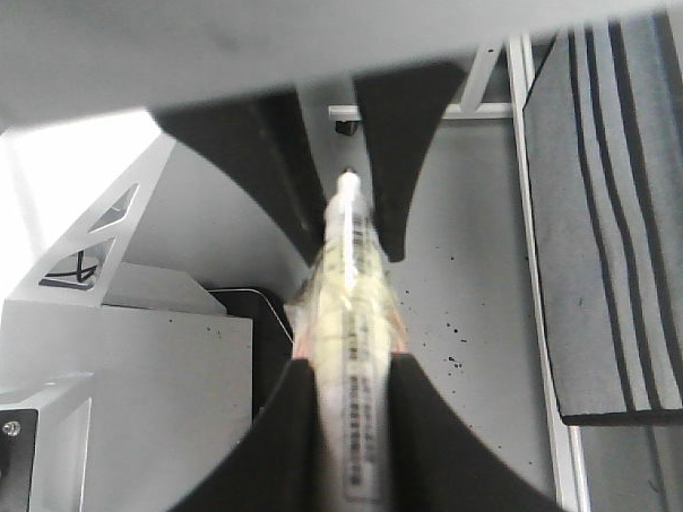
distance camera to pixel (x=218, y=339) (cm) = 79
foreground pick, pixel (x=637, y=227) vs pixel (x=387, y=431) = pixel (x=387, y=431)
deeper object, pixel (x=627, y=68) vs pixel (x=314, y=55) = pixel (x=627, y=68)
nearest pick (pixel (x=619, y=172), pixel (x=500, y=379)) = pixel (x=619, y=172)
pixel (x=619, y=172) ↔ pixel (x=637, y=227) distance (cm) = 5
